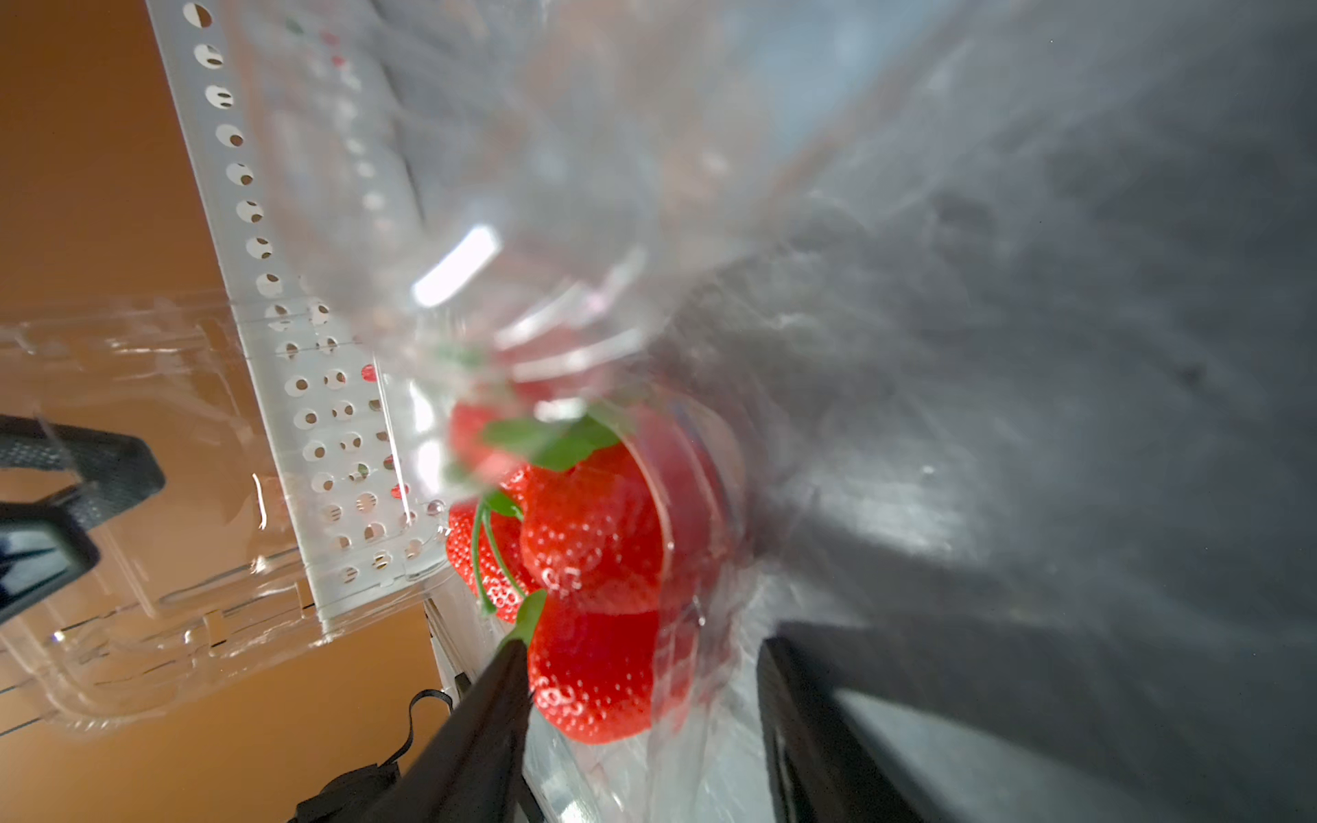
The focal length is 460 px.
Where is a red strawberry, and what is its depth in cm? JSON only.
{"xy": [592, 653], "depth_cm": 9.1}
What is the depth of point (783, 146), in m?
0.068
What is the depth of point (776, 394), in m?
0.079
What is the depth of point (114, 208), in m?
0.456
